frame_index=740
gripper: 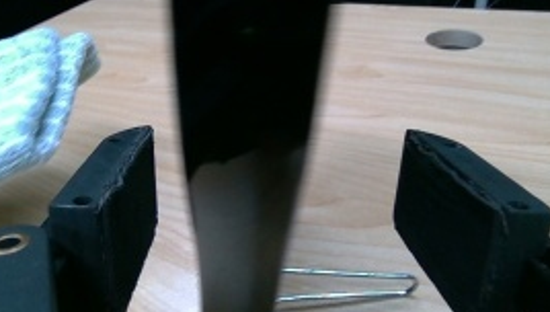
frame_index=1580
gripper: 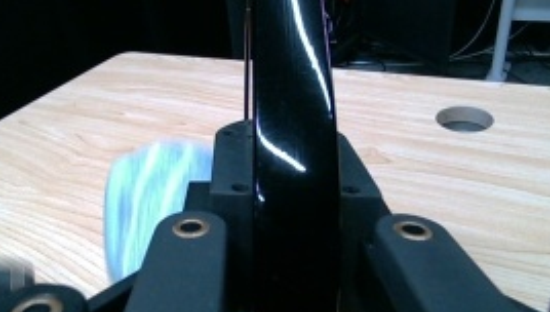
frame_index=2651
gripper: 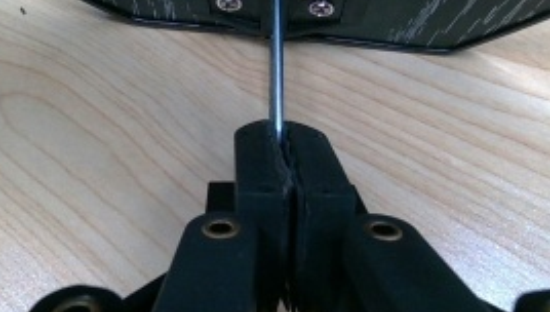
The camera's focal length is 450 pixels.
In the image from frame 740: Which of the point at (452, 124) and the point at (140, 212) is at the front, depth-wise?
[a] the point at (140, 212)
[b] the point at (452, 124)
[a] the point at (140, 212)
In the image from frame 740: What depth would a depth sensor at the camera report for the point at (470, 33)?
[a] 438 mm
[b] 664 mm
[a] 438 mm
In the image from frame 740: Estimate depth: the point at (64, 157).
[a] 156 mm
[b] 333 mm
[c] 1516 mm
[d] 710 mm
[b] 333 mm
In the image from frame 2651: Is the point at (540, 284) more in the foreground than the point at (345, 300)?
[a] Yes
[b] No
[b] No
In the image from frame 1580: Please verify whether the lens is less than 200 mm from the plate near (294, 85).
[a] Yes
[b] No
[a] Yes
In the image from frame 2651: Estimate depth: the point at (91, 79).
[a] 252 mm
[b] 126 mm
[b] 126 mm
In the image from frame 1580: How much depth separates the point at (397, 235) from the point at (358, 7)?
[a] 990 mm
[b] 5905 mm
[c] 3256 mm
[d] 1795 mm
[d] 1795 mm
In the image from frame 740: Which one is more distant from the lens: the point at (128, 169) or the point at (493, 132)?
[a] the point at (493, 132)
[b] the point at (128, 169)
[a] the point at (493, 132)
